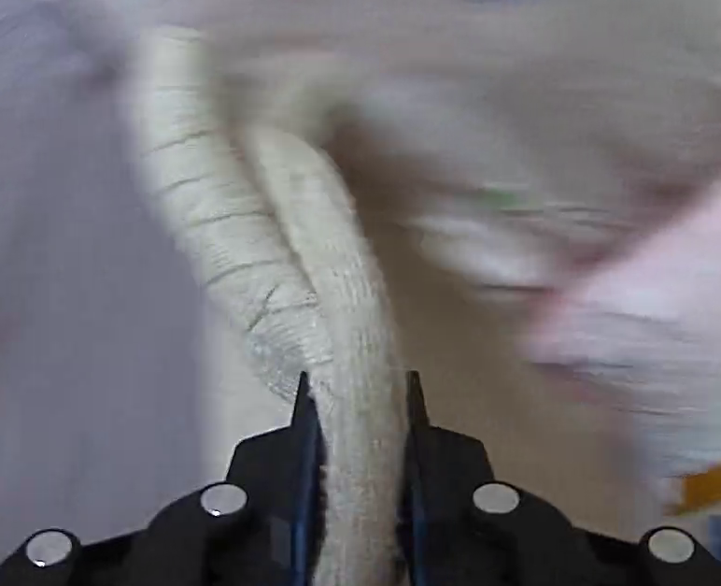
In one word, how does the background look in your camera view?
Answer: Blurry
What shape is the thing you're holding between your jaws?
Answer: It is long, narrow and tube-like, with a gentle curve.
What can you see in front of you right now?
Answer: Black gripper jaws, cream knitted fabric, blurry cloth-like items
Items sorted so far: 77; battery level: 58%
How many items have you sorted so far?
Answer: I have sorted 77 items so far.
How far into the scene is the spot at pixel (64, 150), counting from the camera in centimeters?
Answer: About 17.5cm
